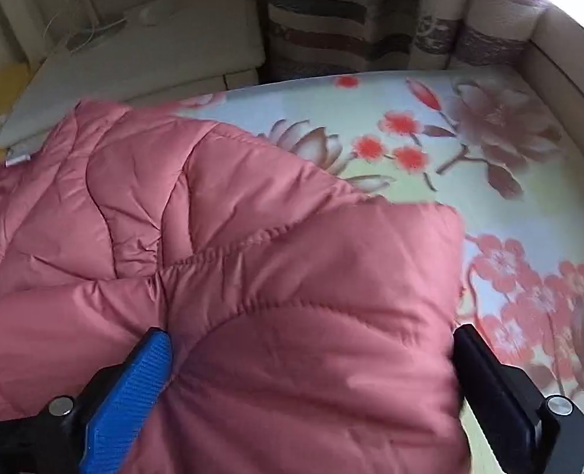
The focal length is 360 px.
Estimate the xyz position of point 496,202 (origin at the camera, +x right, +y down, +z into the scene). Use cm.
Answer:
(9.2, -1.5, 14.3)

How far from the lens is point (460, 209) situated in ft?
0.467

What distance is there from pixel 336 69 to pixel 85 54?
47.7 cm

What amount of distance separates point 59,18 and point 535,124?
99.4cm

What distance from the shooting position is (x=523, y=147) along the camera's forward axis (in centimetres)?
15.7

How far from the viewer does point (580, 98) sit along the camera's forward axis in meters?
0.147

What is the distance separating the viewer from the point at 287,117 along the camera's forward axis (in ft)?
0.580

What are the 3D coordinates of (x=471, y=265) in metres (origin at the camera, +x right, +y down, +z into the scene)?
(0.071, 0.012, 0.130)

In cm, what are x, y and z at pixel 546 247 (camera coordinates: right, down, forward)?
(11.2, 0.5, 12.9)

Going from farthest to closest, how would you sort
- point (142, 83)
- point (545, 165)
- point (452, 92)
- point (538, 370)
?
point (142, 83)
point (452, 92)
point (545, 165)
point (538, 370)

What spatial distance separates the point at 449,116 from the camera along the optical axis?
0.171 meters

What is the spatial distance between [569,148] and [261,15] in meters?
0.584

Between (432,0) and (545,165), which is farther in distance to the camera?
(432,0)

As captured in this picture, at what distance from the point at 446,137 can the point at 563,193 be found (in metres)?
0.069

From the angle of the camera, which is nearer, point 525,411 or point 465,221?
point 525,411

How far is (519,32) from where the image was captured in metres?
0.169

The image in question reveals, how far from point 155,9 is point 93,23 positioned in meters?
0.176

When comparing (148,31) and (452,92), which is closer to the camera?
(452,92)

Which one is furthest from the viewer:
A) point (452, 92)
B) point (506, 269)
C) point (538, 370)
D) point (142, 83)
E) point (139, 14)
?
point (139, 14)

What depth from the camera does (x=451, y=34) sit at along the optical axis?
7.66 inches

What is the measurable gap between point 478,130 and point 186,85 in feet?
1.474

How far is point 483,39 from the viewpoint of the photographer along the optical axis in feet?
0.600

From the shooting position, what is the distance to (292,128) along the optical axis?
172 millimetres
